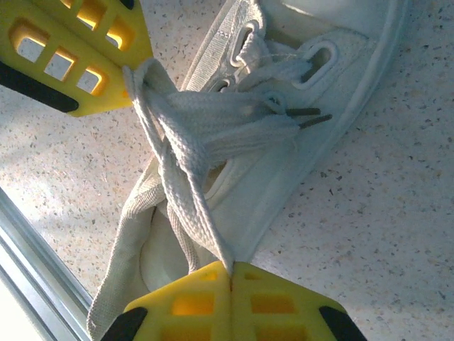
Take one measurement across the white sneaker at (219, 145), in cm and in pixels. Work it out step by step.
Actual span: about 8.9 cm
Endpoints: (126, 75), (287, 197)
Apparent span = sqrt((287 - 126)^2 + (197 - 75)^2) = 202 px
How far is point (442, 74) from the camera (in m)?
0.15
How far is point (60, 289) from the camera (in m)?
0.28
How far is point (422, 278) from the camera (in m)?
0.16
